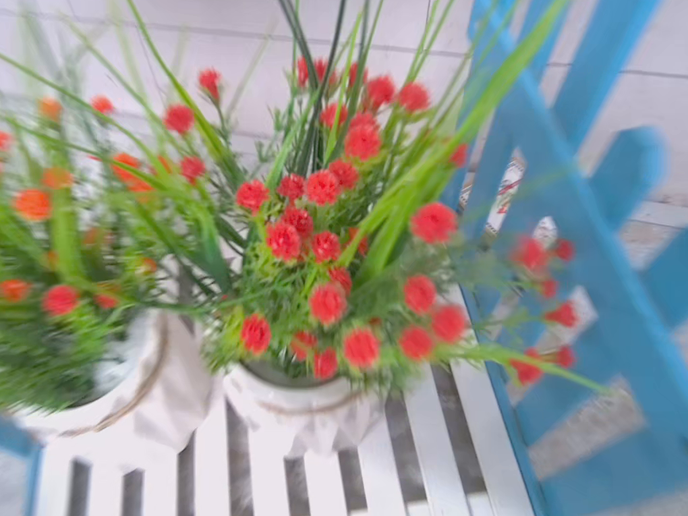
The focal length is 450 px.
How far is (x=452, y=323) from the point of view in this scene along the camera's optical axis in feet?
0.427

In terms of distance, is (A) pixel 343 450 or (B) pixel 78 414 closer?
(B) pixel 78 414

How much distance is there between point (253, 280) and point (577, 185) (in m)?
0.121

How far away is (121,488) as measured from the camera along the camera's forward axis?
0.841 feet

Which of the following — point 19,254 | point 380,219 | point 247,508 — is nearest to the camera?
point 380,219

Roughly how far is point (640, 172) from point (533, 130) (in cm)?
5.1

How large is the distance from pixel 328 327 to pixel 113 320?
0.112 meters

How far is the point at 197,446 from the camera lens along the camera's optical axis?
0.270 meters

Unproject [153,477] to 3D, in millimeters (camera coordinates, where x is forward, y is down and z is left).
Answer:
(259, 128, 119)

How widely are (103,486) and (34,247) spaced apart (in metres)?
0.169

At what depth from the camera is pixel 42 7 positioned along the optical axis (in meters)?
0.350

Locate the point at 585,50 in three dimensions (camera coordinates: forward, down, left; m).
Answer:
(0.183, -0.068, -0.085)

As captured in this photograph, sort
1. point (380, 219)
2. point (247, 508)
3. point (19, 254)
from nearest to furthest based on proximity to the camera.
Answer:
point (380, 219), point (19, 254), point (247, 508)

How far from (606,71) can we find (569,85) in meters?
0.021

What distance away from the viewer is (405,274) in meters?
0.139

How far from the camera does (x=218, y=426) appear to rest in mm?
276

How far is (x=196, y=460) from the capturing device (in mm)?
266

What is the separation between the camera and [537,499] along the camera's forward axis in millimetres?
250

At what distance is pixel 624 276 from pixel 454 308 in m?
0.064

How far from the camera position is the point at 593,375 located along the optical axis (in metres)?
0.183

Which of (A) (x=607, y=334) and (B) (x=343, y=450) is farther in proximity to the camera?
(B) (x=343, y=450)

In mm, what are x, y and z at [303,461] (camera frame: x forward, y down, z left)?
(266, 117, 25)

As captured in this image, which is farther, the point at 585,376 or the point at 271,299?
the point at 585,376
